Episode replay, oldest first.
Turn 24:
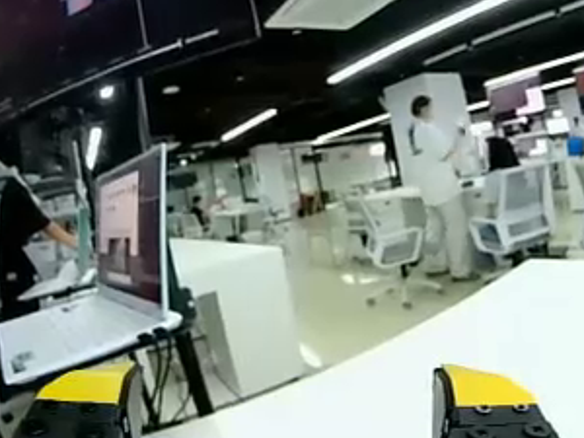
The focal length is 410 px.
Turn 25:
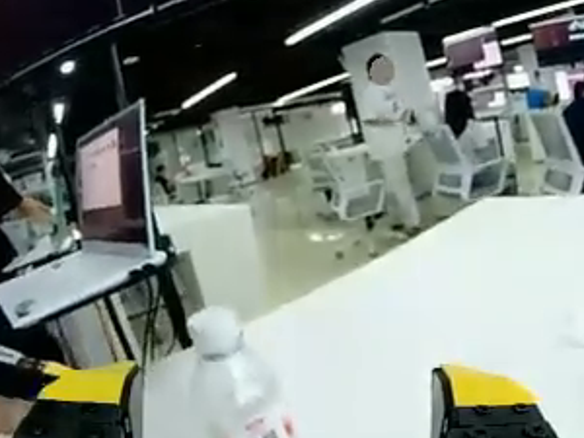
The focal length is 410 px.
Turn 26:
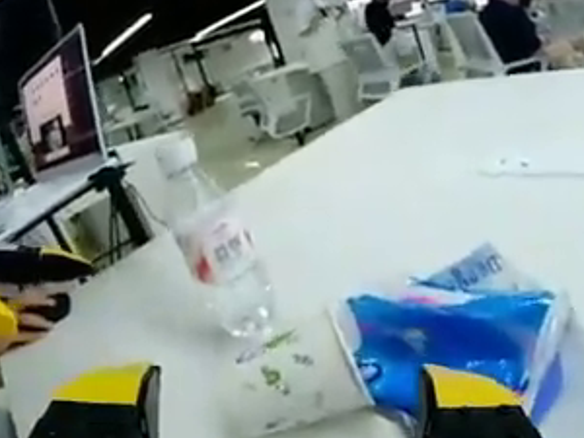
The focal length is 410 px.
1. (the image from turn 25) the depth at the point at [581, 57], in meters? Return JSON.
{"estimate_m": 2.39}
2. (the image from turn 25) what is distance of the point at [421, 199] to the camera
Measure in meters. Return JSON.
{"estimate_m": 3.66}
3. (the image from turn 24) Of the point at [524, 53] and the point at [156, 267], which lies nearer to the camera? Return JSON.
{"estimate": "point at [156, 267]"}
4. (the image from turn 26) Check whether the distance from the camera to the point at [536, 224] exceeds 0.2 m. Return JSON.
{"estimate": true}
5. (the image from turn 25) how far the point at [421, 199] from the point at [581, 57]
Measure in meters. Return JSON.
{"estimate_m": 1.93}
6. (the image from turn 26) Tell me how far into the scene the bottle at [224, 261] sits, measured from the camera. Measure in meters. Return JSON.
{"estimate_m": 0.32}
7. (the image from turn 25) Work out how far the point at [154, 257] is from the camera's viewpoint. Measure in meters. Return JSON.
{"estimate_m": 0.60}
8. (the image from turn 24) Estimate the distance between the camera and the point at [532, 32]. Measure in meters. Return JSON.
{"estimate_m": 4.44}
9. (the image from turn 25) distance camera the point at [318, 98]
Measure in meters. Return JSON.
{"estimate_m": 5.19}
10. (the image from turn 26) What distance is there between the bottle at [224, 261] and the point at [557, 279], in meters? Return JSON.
{"estimate_m": 0.27}
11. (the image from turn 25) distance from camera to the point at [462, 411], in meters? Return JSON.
{"estimate_m": 0.08}
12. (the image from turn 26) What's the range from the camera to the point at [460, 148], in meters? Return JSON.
{"estimate_m": 0.59}
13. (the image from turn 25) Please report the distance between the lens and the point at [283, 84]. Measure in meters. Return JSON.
{"estimate_m": 5.15}
